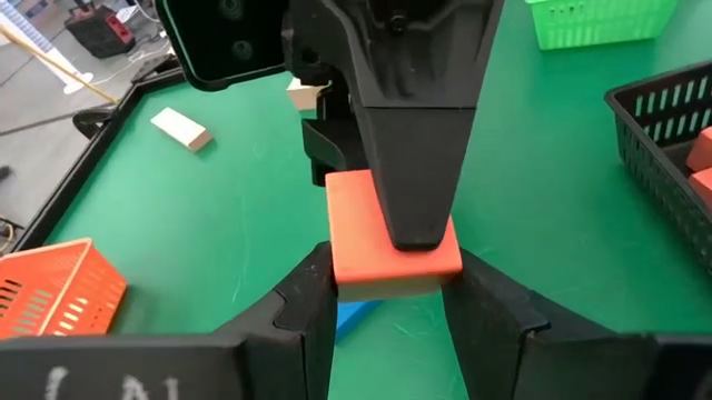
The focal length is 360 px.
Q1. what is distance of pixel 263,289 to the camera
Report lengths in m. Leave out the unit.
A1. 0.285

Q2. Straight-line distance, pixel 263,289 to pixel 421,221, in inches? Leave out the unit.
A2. 9.0

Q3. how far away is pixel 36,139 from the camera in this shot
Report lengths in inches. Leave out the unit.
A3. 116.0

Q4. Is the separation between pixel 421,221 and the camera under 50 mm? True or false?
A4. False

